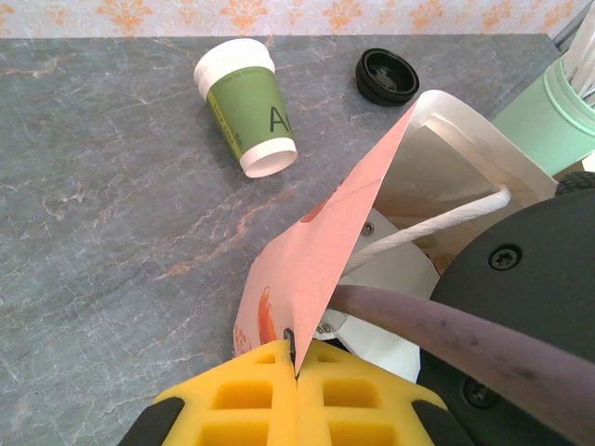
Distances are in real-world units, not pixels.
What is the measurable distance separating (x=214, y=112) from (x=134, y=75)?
0.128 m

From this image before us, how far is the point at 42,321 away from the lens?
31.5cm

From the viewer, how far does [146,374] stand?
1.042ft

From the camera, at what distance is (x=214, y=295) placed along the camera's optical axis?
35.7 cm

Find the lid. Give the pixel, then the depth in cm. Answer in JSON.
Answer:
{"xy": [388, 75], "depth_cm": 51.8}

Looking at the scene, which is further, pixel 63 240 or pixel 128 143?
pixel 128 143

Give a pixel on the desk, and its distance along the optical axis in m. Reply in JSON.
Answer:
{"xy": [112, 204], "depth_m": 0.369}

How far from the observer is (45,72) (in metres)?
0.410

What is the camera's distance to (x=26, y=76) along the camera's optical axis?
1.321 ft

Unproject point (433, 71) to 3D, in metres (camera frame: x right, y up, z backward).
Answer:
(0.219, 0.238, -0.566)

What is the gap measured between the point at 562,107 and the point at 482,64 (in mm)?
276

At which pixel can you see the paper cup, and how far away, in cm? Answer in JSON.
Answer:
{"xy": [246, 107], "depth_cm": 37.0}

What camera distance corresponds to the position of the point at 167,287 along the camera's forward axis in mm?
350

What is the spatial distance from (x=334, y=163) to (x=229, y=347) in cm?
24.7

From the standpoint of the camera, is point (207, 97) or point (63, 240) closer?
point (63, 240)

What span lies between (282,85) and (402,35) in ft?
0.807

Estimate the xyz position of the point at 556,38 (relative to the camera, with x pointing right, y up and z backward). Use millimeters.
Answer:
(507, 357, -699)

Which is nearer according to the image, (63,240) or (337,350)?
(337,350)

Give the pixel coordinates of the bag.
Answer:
[335, 242]

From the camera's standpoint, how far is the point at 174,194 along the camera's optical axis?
0.388 meters

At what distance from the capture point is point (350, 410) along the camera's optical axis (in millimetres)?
61
